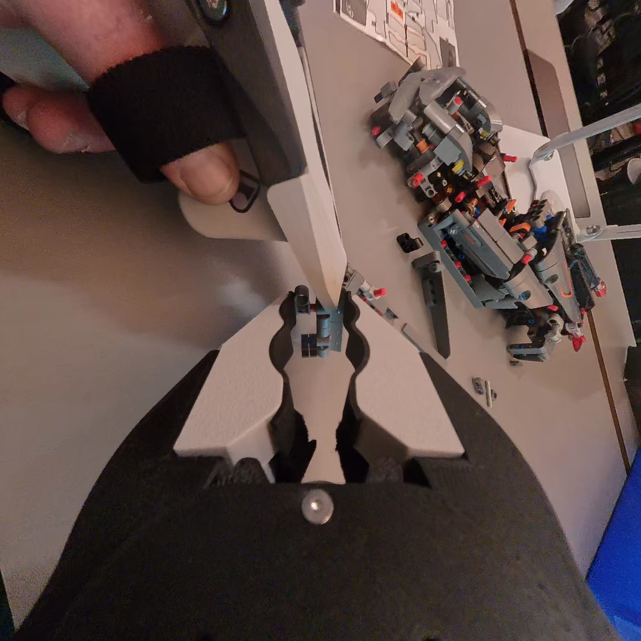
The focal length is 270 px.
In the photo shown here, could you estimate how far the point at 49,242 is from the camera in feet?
0.383

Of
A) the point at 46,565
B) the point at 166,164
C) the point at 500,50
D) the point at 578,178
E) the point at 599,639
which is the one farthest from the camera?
the point at 578,178

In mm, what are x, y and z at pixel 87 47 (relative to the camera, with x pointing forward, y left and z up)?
(64, 55, 65)

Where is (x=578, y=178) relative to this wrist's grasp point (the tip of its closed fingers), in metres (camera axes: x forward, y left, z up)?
(0.280, -0.414, 0.213)

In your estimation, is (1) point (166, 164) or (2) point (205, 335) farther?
(2) point (205, 335)

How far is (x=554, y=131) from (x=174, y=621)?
620mm

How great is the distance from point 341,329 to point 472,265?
0.566ft

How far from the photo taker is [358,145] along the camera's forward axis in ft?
0.693

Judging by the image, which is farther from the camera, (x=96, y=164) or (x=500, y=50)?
(x=500, y=50)

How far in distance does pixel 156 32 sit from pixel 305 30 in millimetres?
196

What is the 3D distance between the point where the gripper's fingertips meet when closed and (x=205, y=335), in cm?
6.6

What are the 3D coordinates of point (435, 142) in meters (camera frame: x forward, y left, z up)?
(0.203, -0.087, 0.134)

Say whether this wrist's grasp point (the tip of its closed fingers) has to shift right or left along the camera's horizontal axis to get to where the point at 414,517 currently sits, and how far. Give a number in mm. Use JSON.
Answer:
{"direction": "right", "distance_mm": 16}

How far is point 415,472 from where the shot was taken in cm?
6.3

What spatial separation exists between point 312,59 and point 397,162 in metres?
0.097

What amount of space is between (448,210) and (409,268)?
65mm

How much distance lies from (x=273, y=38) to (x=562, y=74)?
66.6 centimetres

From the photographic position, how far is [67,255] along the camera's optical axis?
0.119m

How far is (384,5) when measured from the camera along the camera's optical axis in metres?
0.243

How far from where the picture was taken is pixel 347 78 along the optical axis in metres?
0.213

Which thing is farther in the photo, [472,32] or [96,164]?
[472,32]

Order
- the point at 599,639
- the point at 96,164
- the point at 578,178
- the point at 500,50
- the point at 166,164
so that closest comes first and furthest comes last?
the point at 599,639 → the point at 166,164 → the point at 96,164 → the point at 500,50 → the point at 578,178

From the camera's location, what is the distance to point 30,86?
0.308 feet

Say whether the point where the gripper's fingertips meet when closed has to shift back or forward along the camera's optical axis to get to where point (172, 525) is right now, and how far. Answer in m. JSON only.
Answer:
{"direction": "back", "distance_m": 0.106}

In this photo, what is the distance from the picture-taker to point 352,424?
0.074 metres

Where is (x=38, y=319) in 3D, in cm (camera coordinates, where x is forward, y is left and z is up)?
(11.2, 11.8, 0.0)

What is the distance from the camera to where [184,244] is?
0.468ft
